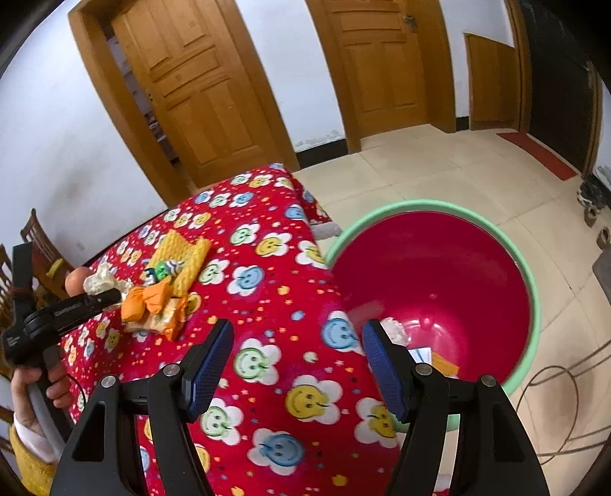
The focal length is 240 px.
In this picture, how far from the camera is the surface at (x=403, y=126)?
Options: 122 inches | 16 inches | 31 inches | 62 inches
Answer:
62 inches
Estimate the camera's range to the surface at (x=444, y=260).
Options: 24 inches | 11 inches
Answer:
11 inches
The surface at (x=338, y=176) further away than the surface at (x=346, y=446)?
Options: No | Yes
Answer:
Yes
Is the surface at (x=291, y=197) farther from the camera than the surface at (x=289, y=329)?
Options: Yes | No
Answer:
Yes
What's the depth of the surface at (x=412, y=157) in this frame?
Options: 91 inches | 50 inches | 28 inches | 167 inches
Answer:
50 inches
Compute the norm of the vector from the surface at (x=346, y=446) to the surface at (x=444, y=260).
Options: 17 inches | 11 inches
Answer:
11 inches
